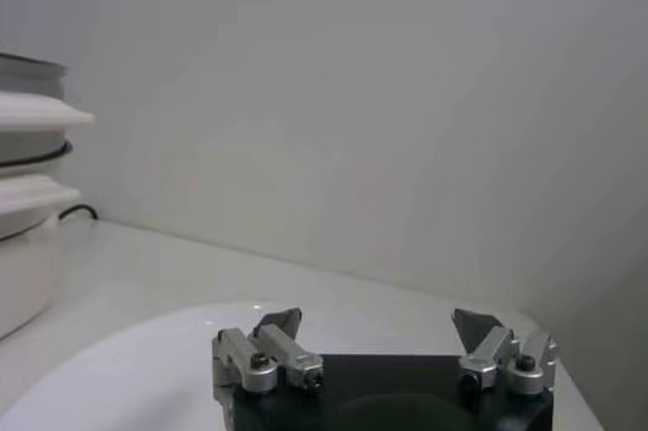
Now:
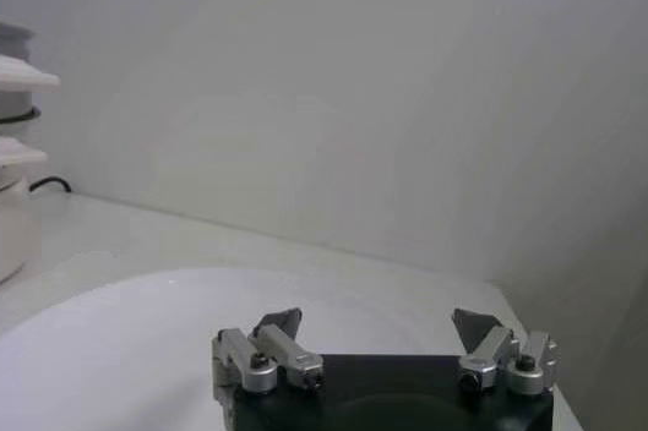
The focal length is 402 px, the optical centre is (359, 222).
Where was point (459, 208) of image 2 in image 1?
[492, 235]
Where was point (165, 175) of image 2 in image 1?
[191, 202]
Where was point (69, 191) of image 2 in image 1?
[96, 218]
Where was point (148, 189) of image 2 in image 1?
[174, 216]
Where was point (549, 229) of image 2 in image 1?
[586, 257]
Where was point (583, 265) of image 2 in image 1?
[623, 294]
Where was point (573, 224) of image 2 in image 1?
[613, 252]
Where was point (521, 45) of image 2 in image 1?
[556, 68]
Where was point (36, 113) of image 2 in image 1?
[68, 147]
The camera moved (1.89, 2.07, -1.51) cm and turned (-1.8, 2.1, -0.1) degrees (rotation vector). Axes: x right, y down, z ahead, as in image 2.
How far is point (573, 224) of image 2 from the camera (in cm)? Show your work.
Match in image 1: (613, 252)
Lens distortion: small
Corrected for the turn = (613, 252) rotated by (1.8, -2.1, 0.1) degrees = (592, 239)
Shift in x = 592 − 573 = 19 px
Pixels from centre = 592 − 359 = 233 px
Depth = (focal length × move right − pixels from centre × move ahead) / shift = (402 × 1.89 − 233 × (-1.51)) / 19 = (759.78 − (-351.83)) / 19 = 1111.61 / 19 = 58.5 cm
